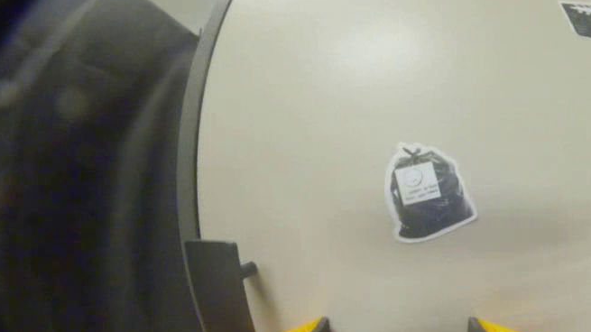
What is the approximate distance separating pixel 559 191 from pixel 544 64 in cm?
8.8

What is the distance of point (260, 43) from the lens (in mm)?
202

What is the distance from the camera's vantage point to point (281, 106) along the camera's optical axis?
17.8 centimetres

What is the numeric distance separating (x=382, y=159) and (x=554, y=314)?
5.33 inches

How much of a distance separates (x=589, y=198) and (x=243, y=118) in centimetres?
20.9

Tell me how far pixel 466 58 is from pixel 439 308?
15.8 cm

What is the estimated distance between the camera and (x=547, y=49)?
117mm

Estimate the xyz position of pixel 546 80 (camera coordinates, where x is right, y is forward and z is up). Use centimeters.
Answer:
(13.0, 11.5, 6.3)

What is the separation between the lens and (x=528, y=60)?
12.2cm

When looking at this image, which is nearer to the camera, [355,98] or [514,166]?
[514,166]

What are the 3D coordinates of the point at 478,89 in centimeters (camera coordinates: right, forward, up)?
(9.2, 13.1, 5.0)

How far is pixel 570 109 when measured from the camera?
4.18 inches

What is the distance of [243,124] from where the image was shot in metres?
0.19

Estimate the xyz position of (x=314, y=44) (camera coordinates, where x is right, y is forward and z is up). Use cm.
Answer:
(0.5, 18.0, 9.0)

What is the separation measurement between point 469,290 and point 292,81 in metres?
0.17

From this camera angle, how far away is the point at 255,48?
0.663 ft

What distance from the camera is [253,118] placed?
0.606 ft

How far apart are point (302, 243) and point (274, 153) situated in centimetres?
5.9

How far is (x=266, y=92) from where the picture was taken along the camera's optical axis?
0.608 ft
